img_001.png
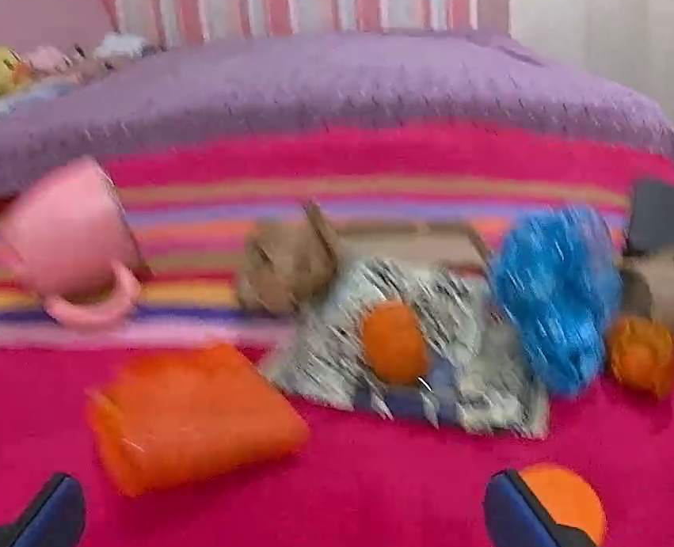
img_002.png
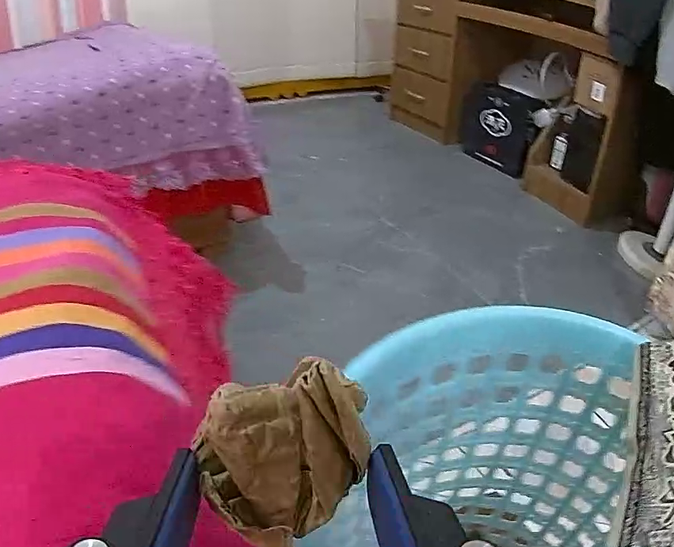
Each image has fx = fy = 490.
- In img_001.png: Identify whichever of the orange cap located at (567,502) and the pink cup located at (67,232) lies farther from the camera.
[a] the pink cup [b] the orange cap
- [a] the pink cup
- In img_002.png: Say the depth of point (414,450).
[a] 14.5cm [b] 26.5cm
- [b] 26.5cm
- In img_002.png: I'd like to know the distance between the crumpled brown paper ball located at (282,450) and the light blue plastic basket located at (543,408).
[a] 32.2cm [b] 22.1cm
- [b] 22.1cm
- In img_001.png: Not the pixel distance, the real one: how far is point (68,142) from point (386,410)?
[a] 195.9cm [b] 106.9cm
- [b] 106.9cm
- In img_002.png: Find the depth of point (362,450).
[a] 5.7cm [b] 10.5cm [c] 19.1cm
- [b] 10.5cm
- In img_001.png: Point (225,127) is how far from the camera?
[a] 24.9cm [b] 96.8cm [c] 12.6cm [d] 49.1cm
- [b] 96.8cm
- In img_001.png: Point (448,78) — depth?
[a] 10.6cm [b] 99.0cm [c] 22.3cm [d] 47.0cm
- [b] 99.0cm
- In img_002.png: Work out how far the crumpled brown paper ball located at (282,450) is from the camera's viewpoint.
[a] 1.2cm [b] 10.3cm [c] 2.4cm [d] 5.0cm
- [b] 10.3cm
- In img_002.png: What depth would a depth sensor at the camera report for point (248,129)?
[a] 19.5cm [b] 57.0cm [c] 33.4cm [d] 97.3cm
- [d] 97.3cm
